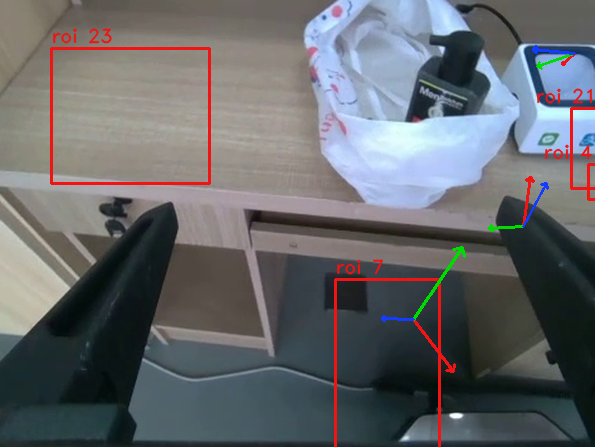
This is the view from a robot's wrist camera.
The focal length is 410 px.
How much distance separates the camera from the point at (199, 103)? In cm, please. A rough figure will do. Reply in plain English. The camera is 50 centimetres from the point at (199, 103).
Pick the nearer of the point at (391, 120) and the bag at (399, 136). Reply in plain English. Looks like the bag at (399, 136).
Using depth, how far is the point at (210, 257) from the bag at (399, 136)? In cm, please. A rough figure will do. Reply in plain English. Around 77 centimetres, point to point.
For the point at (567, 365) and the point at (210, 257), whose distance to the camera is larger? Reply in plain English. That would be the point at (210, 257).
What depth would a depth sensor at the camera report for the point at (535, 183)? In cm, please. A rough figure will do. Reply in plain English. About 44 centimetres.
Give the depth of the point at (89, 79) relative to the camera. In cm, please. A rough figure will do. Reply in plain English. That's 52 centimetres.
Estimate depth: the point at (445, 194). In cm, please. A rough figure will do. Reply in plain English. Somewhere near 43 centimetres.
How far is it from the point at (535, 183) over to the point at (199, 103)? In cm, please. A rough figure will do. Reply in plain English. It comes to 39 centimetres.
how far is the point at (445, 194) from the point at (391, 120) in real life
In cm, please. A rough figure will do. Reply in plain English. It comes to 11 centimetres.
